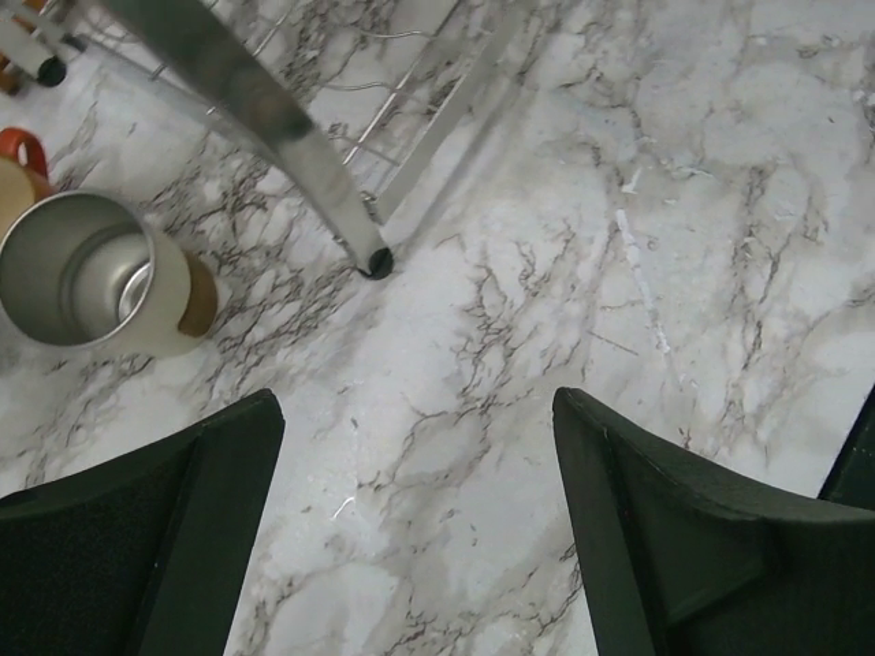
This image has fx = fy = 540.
### how much to nudge the hand left or right for the steel rack leg seen at <274, 123>
[cm]
left: 4.6 centimeters

### Going 4 centimeters along the direction the fingers point: short of the steel rack leg seen at <274, 123> still? Answer yes or no.
yes

### How far should the hand move laterally to line up with the tan cup seen at <96, 280> in cm?
left: 19.2 centimeters

